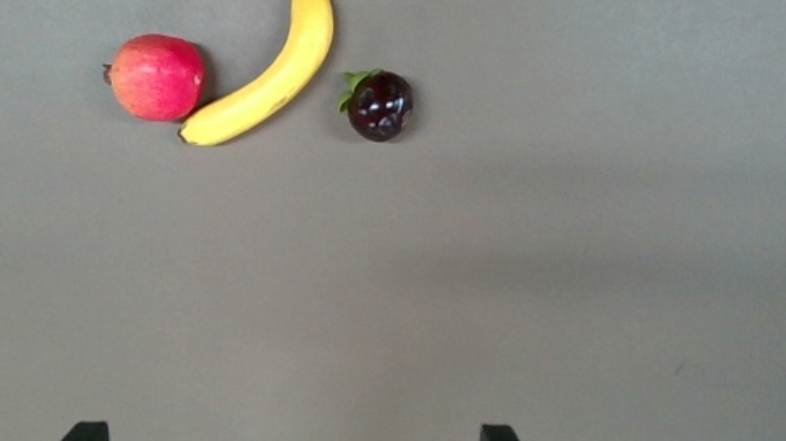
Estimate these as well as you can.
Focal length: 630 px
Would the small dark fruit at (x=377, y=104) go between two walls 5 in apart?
Yes
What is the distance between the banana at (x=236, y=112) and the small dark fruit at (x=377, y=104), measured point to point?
About 4.9 in
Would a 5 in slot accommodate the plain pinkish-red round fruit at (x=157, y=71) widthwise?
Yes
